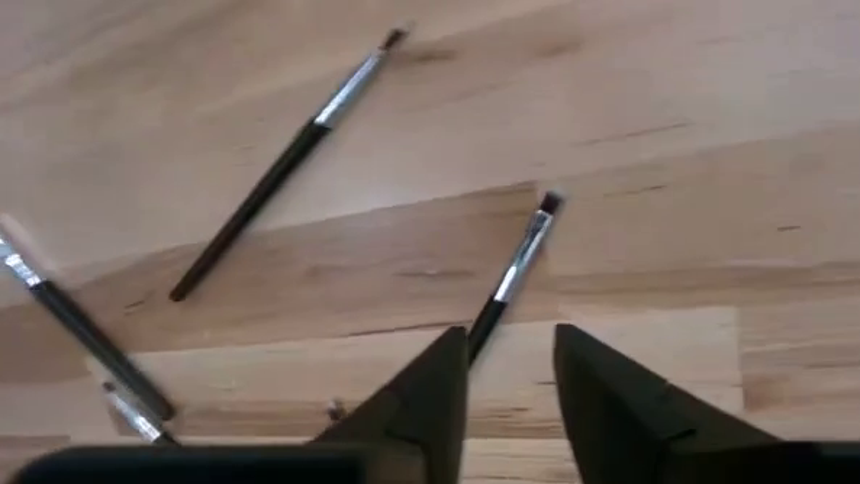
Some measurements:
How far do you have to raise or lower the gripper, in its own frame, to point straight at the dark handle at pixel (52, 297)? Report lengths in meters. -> The up/down offset of the dark handle at pixel (52, 297) from the tool axis, in the gripper's own frame, is 0.037 m down.
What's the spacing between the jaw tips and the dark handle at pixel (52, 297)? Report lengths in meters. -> About 0.233 m from the dark handle at pixel (52, 297).
